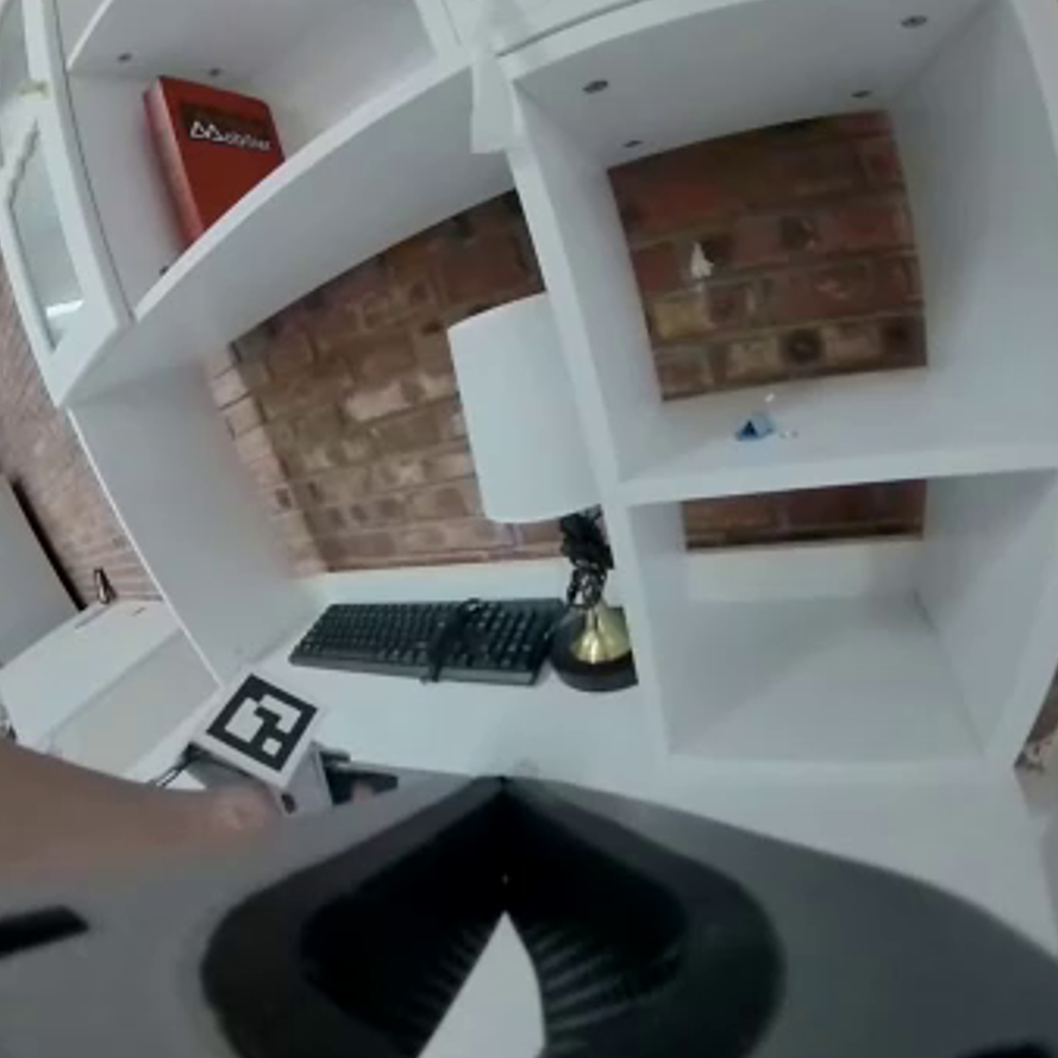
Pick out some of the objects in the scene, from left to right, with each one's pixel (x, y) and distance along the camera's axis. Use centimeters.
- black keyboard: [505, 643]; 56.3 cm
- table lamp: [518, 399]; 36.2 cm

